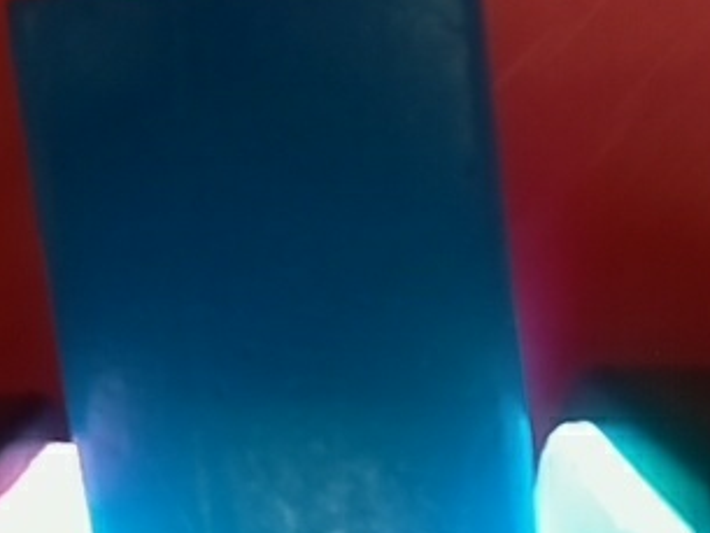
Tell me if the surface at (355,396) is beyond 0.09 m from the camera. -> no
Based on this photo, what's the distance between the surface at (387,208) and the surface at (396,73) in m? Number only. -> 0.011
What is the depth value of the surface at (233,347) in m? Number only. -> 0.065
Looking at this photo, what's the depth of the surface at (268,70) in m? Number only. -> 0.060
How far from the surface at (317,161) is the surface at (268,70) in m? Number only. -> 0.008
What's the camera depth reading for the surface at (387,208) in m? Number only. -> 0.062
